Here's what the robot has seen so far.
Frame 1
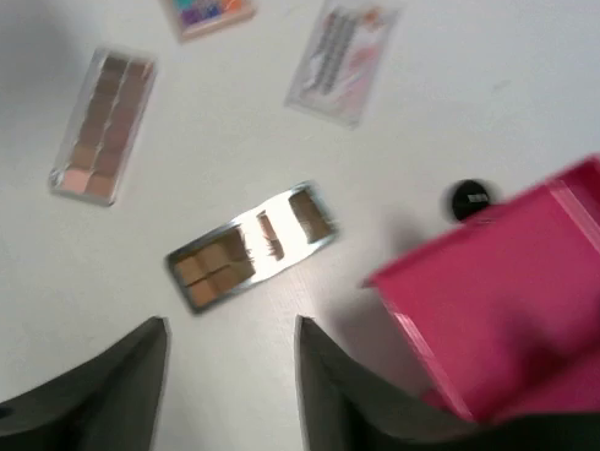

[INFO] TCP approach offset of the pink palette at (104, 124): 26.0 cm
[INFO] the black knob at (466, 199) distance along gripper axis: 14.2 cm
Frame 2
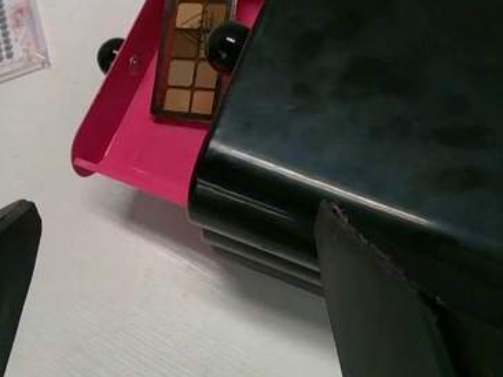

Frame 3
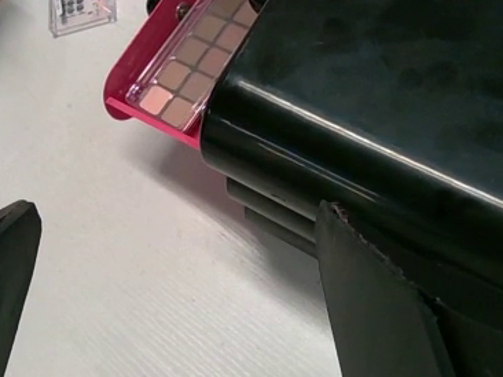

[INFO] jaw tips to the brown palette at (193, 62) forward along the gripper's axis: 19.6 cm
